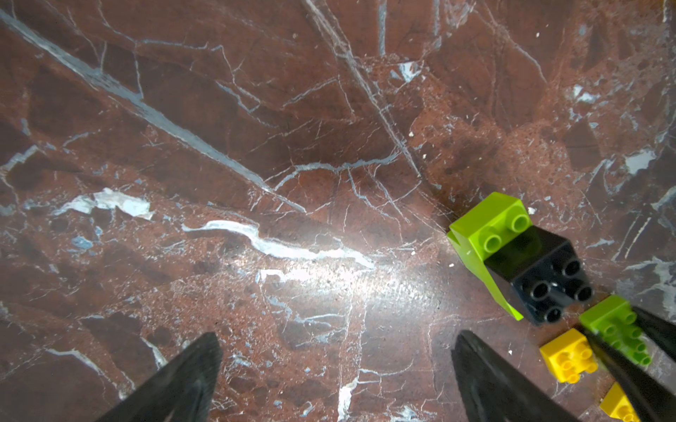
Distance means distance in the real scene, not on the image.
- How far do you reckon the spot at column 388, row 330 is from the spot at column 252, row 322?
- 10.0 centimetres
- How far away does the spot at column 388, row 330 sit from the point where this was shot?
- 18.2 centimetres
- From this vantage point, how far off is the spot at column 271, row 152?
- 14.3 centimetres
